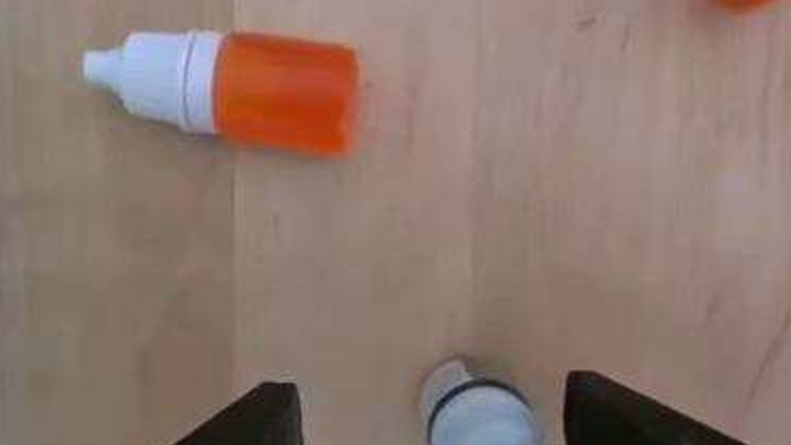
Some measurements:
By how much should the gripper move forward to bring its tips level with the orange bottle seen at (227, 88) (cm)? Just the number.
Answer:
2.6
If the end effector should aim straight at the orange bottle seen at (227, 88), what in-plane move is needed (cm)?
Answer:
left 3.5 / up 4.5
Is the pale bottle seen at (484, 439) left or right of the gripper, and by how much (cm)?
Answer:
right 0.6
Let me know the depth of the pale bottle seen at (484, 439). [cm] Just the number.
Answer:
9.6
